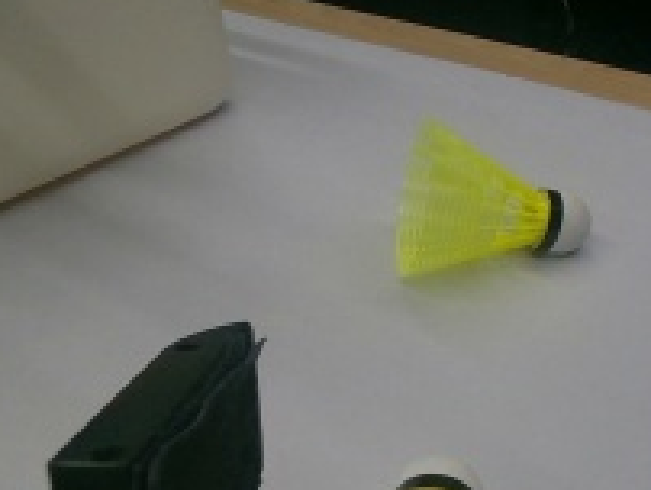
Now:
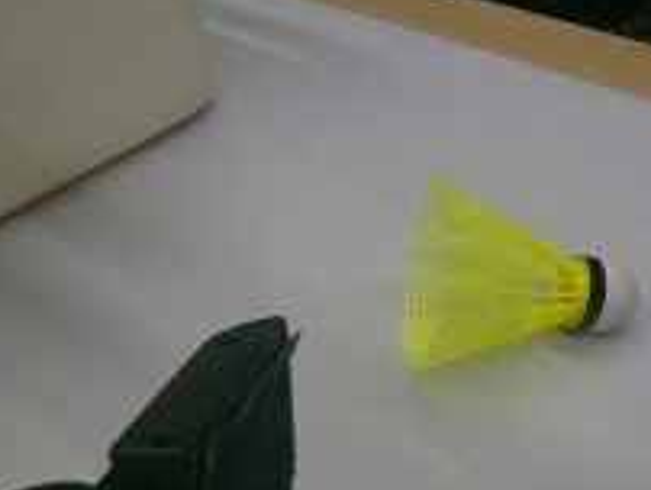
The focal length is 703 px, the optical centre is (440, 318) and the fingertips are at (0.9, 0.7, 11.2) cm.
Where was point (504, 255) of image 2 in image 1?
[480, 185]
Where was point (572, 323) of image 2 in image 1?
[535, 243]
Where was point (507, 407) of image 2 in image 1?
[483, 307]
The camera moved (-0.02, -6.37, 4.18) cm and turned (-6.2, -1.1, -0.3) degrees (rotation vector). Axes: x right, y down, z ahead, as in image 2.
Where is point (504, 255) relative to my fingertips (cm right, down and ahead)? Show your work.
In image 1: (480, 185)
Lens distortion: small
Corrected for the turn = (480, 185) rotated by (6.2, 1.1, 0.3) degrees = (496, 104)
Parallax in y = 104 − 255 = -151 px
Pixels from centre = 104 − 318 = -214 px
Depth = (focal length × move down − pixels from centre × move ahead) ÷ parallax = (703 × (-6.37) − (-214) × 4.18) ÷ (-151) = (-4478.11 − (-894.52)) ÷ (-151) = -3583.59 ÷ (-151) = 23.7 cm
Right of the camera = (x − centre x) × depth ÷ focal length = (504 − 440) × 23.7 ÷ 703 = 2.2 cm
Down from the camera = (y − centre y) × depth ÷ focal length = (255 − 318) × 23.7 ÷ 703 = -2.1 cm
From the fingertips = (right, down, depth) − fingertips = (2.2, -2.1, 23.7) − (0.9, 0.7, 11.2) = (1.3, -2.8, 12.5) cm
Between the fingers? no
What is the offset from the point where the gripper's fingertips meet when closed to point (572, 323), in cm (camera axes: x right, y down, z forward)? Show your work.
In image 1: (535, 243)
Lens distortion: small
Corrected for the turn = (535, 243) rotated by (6.2, 1.1, 0.3) degrees = (551, 165)
Parallax in y = 165 − 323 = -158 px
Pixels from centre = 165 − 318 = -153 px
Depth = (focal length × move down − pixels from centre × move ahead) ÷ parallax = (703 × (-6.37) − (-153) × 4.18) ÷ (-158) = (-4478.11 − (-639.54)) ÷ (-158) = -3838.57 ÷ (-158) = 24.3 cm
Right of the camera = (x − centre x) × depth ÷ focal length = (572 − 440) × 24.3 ÷ 703 = 4.6 cm
Down from the camera = (y − centre y) × depth ÷ focal length = (323 − 318) × 24.3 ÷ 703 = 0.2 cm
From the fingertips = (right, down, depth) − fingertips = (4.6, 0.2, 24.3) − (0.9, 0.7, 11.2) = (3.7, -0.5, 13.1) cm
Between the fingers? no
